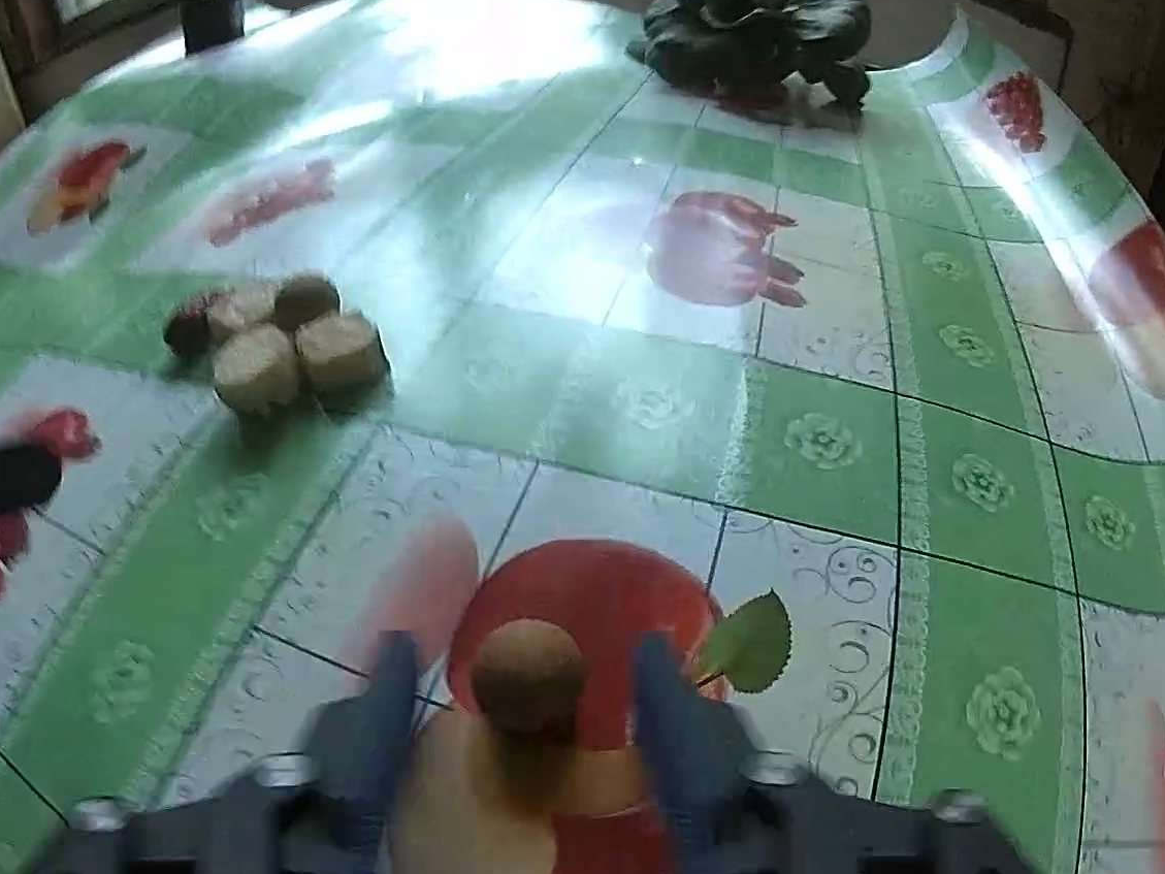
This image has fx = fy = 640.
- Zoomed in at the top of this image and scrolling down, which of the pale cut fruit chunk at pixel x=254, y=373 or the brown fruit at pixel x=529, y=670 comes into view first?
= the pale cut fruit chunk
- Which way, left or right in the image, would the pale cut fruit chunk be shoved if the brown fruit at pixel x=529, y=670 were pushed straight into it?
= left
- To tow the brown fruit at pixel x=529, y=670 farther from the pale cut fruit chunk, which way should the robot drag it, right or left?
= right
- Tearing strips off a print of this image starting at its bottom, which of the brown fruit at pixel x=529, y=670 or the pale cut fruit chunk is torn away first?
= the brown fruit
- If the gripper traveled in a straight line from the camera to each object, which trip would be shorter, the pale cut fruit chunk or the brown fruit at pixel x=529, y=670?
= the brown fruit
